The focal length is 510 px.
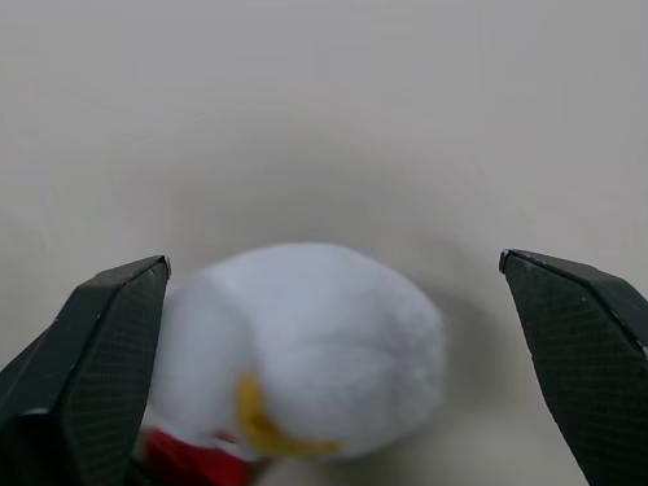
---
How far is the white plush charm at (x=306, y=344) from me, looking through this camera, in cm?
10.0 cm
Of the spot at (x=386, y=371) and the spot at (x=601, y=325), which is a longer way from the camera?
the spot at (x=386, y=371)
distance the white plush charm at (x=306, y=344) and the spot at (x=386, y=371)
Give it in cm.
1.7 cm
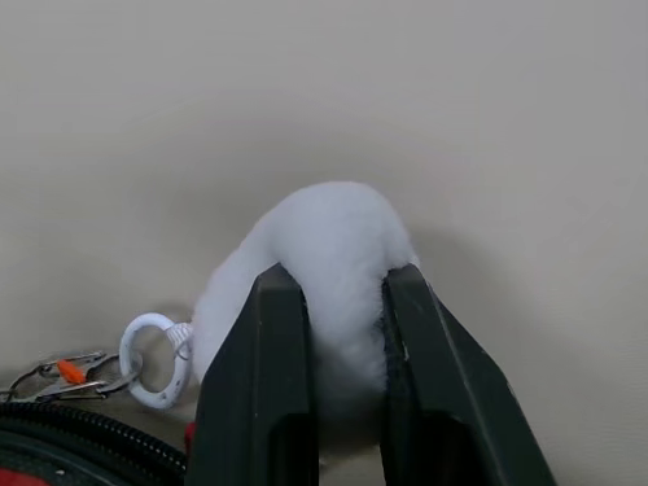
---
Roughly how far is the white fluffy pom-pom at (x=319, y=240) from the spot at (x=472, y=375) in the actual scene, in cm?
2.9 cm
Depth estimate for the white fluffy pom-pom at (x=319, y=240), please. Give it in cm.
7.9 cm
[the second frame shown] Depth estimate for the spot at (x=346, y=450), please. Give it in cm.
7.5 cm
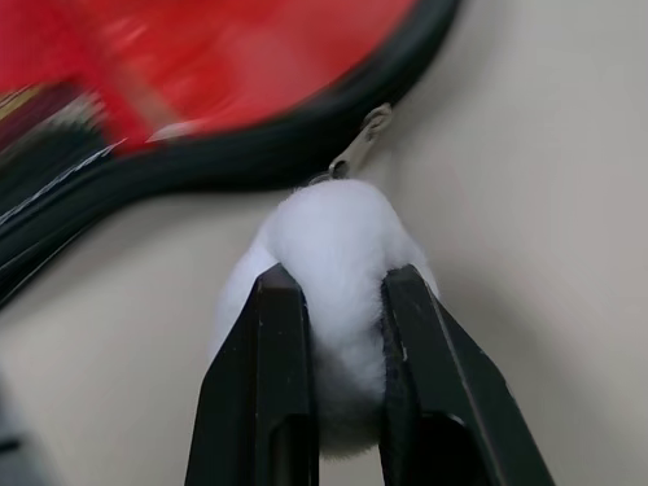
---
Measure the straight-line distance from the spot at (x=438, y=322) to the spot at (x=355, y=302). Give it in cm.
1.2 cm
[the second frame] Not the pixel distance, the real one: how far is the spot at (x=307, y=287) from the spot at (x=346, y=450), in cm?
2.4 cm
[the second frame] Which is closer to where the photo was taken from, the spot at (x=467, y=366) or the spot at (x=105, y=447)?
the spot at (x=467, y=366)
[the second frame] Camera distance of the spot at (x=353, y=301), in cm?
7.3 cm
